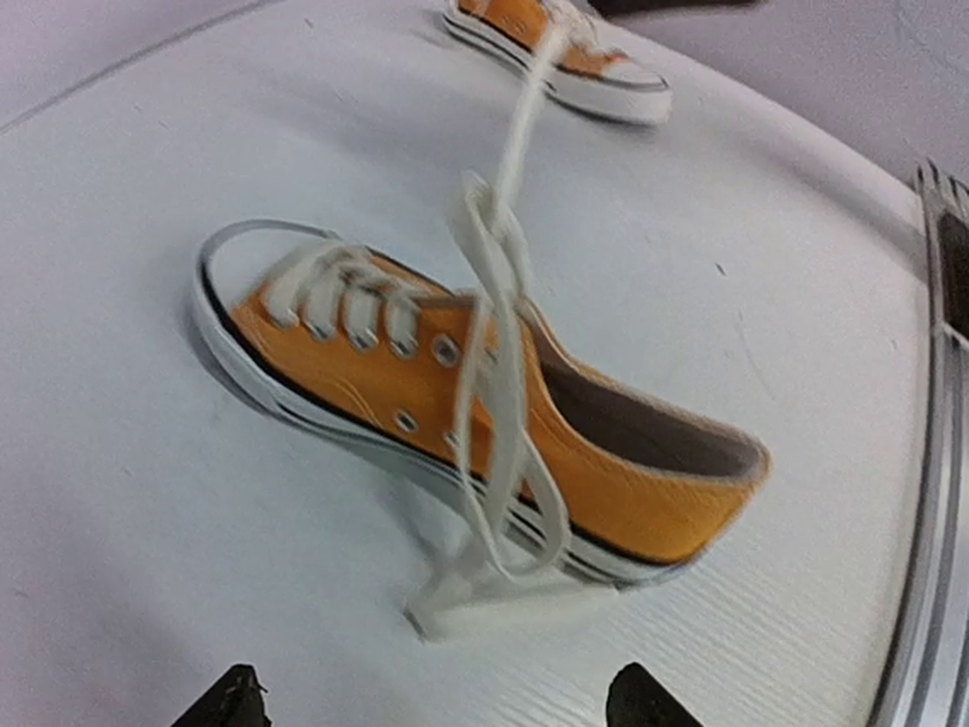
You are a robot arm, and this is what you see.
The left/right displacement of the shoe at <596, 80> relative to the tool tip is 0.113 m to the right.
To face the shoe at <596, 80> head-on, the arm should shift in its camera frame up.
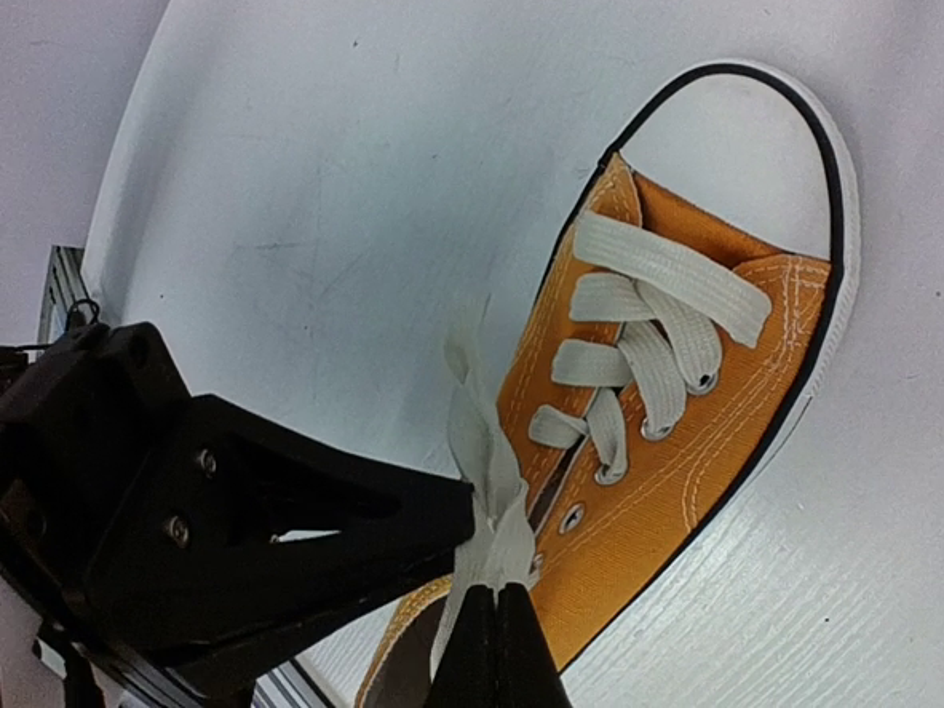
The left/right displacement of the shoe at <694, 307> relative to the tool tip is 0.042 m to the right.
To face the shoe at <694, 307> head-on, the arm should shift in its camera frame up.
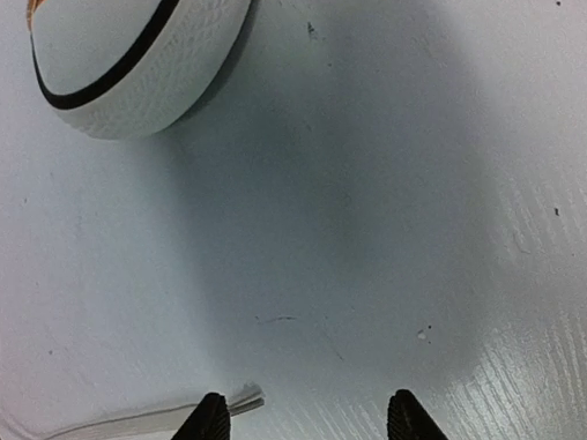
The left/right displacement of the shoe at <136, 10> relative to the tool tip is 0.047 m to the left.
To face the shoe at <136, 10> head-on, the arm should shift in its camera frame up.
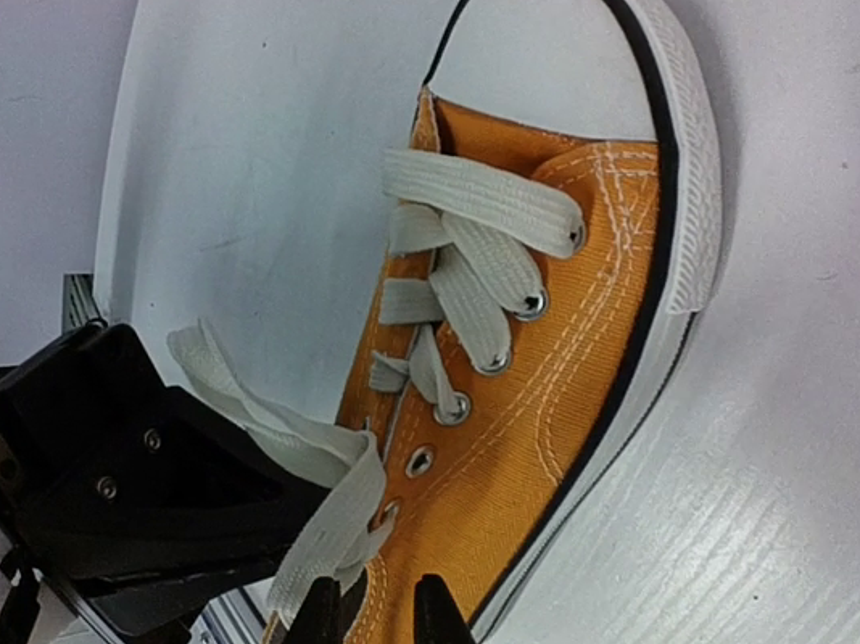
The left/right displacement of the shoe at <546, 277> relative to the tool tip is 0.034 m to the right.
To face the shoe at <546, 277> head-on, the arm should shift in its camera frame up.
